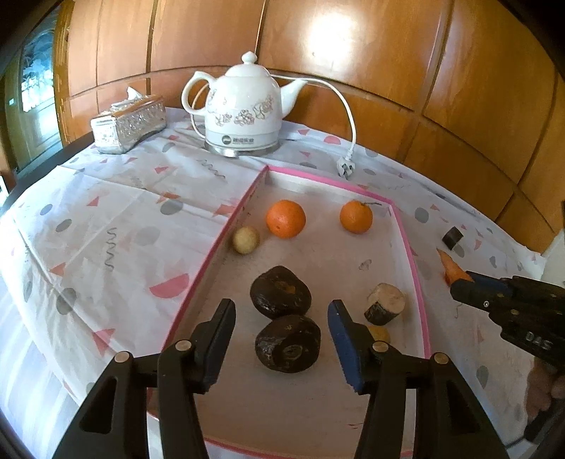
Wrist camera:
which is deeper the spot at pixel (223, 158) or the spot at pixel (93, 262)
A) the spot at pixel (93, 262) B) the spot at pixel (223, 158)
B
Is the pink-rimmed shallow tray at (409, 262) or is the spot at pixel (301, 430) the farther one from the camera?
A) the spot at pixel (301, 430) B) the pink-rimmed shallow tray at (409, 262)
B
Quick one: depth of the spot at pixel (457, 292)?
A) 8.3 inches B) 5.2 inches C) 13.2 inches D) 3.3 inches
B
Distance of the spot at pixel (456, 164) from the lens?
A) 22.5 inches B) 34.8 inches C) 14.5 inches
C
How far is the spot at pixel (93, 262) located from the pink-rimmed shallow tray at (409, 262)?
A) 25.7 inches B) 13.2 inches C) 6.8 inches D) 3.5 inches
B
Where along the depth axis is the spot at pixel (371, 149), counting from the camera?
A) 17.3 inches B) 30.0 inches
A
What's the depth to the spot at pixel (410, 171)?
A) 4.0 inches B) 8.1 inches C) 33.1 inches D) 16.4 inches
D
